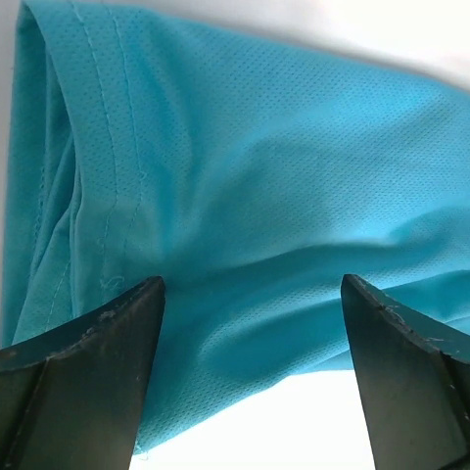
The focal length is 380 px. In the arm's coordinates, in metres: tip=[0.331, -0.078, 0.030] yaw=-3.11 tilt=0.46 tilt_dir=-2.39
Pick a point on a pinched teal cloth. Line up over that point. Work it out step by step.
Pinched teal cloth: at (249, 170)
Spot straight below the gripper: (233, 252)
Gap right in the image ≈ 0.008 m
Gap up in the image ≈ 0.036 m
Image right, in the arm's axes = (cos(yaw), sin(yaw)) = (cos(-3.11), sin(-3.11)) = (-1.000, -0.032)
Image up, in the arm's axes = (-sin(yaw), cos(yaw)) = (0.032, -1.000)
Move = gap right · image right + gap up · image up = 0.008 · (-1.000, -0.032) + 0.036 · (0.032, -1.000) = (-0.007, -0.036) m
Goal = tip + move = (0.331, -0.078) + (-0.007, -0.036) = (0.324, -0.114) m
Length of the move = √((-0.007)² + (-0.036)²) = 0.037 m
Lined up to begin with (within 0.02 m)? 0.037 ≥ 0.02, so no
